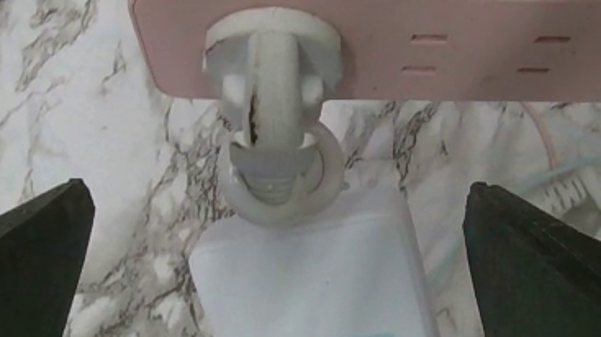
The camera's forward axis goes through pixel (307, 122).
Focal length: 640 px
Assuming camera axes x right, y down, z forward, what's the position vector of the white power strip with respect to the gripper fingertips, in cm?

(0.9, 4.3, 6.8)

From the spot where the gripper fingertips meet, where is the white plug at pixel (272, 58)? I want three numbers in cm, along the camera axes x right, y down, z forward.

(-0.1, -3.2, -2.1)

